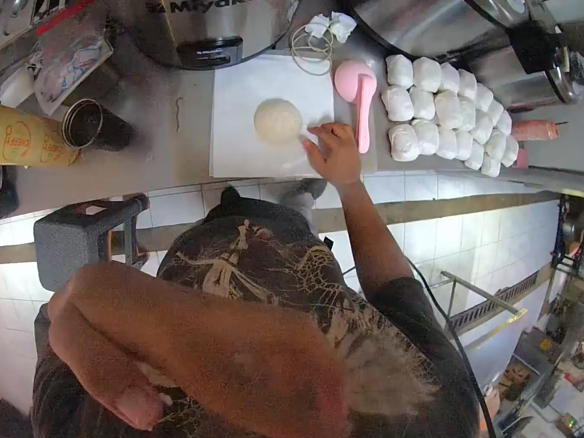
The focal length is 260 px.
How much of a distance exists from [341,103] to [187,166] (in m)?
0.36

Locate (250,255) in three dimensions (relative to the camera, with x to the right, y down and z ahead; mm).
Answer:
(-55, 49, 349)

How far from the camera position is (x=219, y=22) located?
36.1 centimetres

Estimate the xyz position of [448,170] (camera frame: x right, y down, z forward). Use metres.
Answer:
(1.038, -0.323, 1.491)

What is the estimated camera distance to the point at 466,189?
1619mm

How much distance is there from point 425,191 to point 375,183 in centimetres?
39.6

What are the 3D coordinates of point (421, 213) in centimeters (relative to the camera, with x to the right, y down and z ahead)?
(89.3, -3.8, 165.3)

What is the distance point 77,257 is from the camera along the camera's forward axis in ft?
2.26

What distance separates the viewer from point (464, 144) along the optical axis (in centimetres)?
60.6

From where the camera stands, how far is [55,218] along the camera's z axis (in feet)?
2.11

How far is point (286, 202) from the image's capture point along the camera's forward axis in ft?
4.22

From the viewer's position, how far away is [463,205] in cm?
175.7

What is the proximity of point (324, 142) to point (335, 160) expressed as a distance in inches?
1.67

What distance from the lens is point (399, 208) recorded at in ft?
5.22

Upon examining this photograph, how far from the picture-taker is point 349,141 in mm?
488
